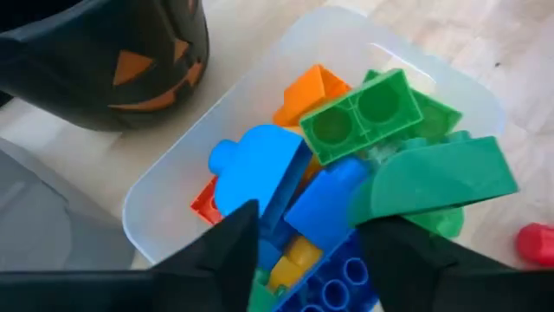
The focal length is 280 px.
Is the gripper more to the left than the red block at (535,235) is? Yes
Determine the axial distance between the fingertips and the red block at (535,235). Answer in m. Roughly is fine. 0.07 m
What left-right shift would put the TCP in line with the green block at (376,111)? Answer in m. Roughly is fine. Right 0.04 m
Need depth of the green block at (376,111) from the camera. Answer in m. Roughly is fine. 0.15 m
